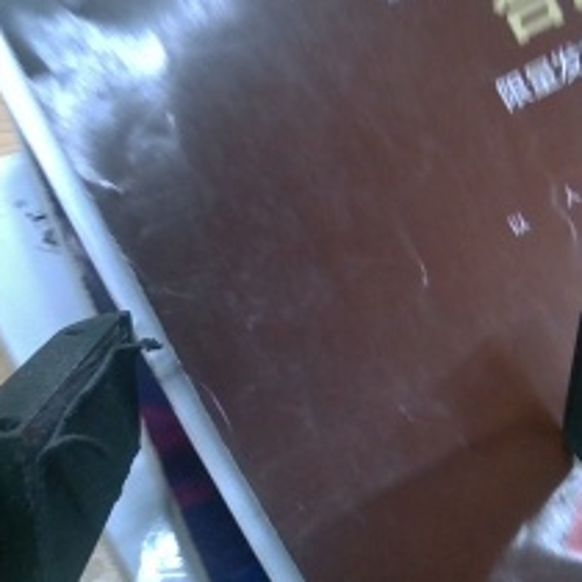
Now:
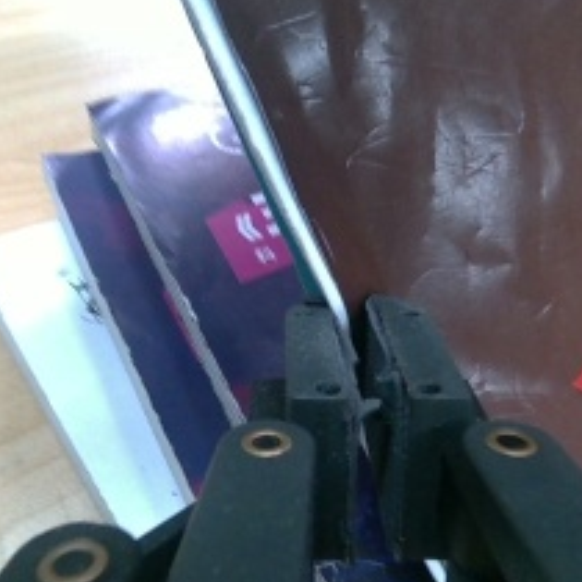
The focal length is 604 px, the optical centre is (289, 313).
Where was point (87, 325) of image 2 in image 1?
[42, 255]
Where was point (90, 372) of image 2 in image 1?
[42, 300]
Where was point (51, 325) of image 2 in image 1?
[4, 254]
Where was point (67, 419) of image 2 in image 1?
[16, 345]
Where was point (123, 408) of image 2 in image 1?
hidden
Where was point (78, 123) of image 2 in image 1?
hidden
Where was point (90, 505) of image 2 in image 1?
hidden
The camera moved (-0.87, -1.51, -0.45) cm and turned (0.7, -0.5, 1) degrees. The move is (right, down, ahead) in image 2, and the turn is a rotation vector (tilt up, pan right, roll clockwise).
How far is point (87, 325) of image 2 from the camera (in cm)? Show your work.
Same point in image 1: (42, 255)
Lens distortion: small
Without the rotation = (42, 255) rotated by (-0.7, 0.5, -1) degrees = (47, 267)
Shift in y = 267 - 325 = -58 px
Pixels from centre = 267 - 313 = -46 px
Depth = (focal length * move down - pixels from centre * move ahead) / shift = (604 * (-1.51) - (-46) * (-0.45)) / (-58) = (-912.04 - 20.7) / (-58) = -932.74 / (-58) = 16.1 cm
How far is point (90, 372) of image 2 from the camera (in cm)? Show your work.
Same point in image 1: (42, 300)
Lens distortion: small
Without the rotation = (42, 300) rotated by (-0.7, 0.5, -1) degrees = (48, 312)
Shift in y = 312 - 372 = -60 px
Pixels from centre = 312 - 313 = -1 px
Depth = (focal length * move down - pixels from centre * move ahead) / shift = (604 * (-1.51) - (-1) * (-0.45)) / (-60) = (-912.04 - 0.45) / (-60) = -912.49 / (-60) = 15.2 cm
